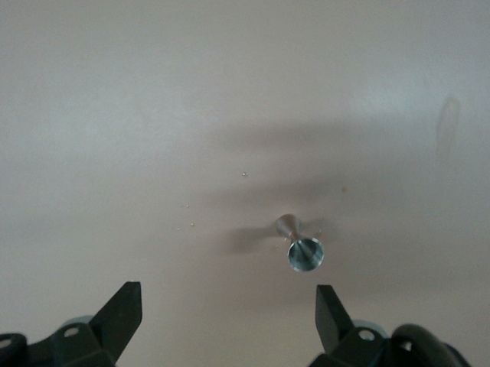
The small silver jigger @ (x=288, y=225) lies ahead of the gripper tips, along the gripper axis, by 0.336 meters.
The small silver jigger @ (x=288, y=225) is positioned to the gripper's right.
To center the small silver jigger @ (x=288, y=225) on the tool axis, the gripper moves 0.079 meters to the right and 0.032 meters down.
